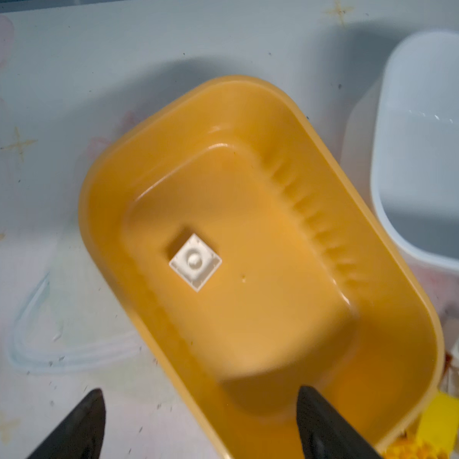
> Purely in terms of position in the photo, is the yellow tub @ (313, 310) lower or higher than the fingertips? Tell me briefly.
The yellow tub @ (313, 310) is higher in the photo.
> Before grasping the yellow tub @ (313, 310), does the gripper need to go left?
no
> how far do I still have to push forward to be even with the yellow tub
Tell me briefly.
About 12.0 cm along the axis.
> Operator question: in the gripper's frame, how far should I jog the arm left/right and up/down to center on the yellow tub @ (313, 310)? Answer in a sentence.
The gripper should go 10.2 cm to the right and 6.2 cm down.
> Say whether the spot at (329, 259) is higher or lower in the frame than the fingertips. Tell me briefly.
In the frame, the spot at (329, 259) appears higher than the fingertips.
